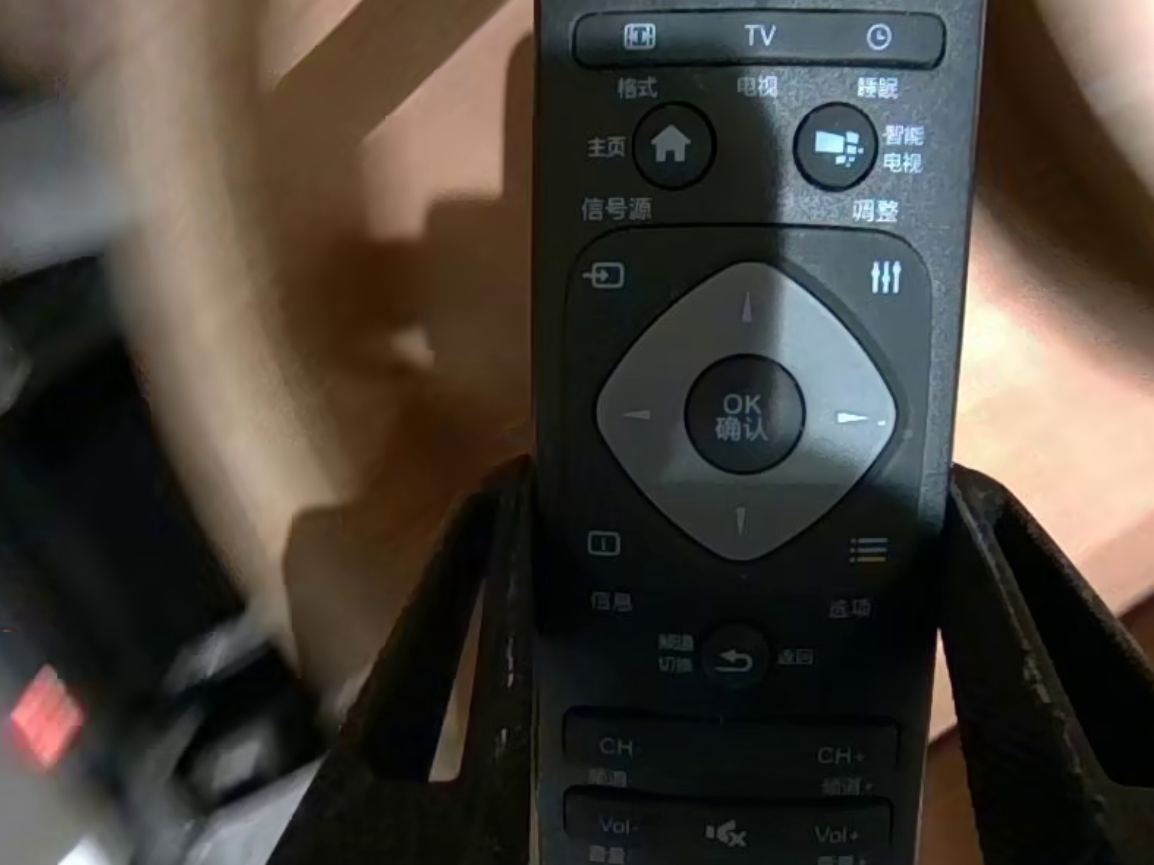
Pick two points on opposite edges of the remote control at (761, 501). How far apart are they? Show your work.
Physical span ≈ 3.8 cm
Edge pixels: (539, 499), (945, 503)
Apparent span = √((945 − 539)² + (503 − 499)²) = 406 px
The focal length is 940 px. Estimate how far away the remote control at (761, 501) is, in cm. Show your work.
Depth = focal length × physical span / apparent span = 940 × 3.8 / 406 = 8.8 cm
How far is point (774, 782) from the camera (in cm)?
9.1
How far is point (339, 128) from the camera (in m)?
0.23
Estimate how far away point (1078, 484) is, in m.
0.28
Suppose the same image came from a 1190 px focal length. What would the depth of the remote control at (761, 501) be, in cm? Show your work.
Depth = focal length × physical span / apparent span = 1190 × 3.8 / 406 = 11.1 cm
